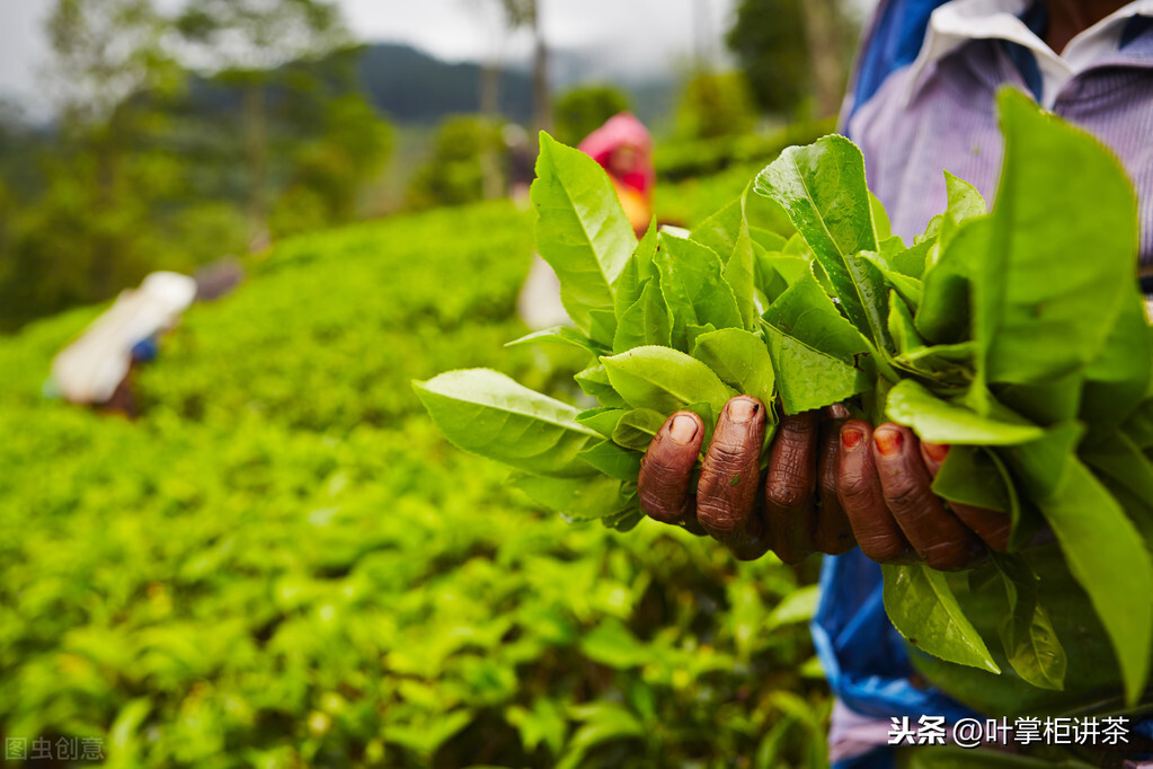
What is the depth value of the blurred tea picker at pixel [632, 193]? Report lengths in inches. 115.8
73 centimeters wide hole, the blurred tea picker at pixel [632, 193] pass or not Yes.
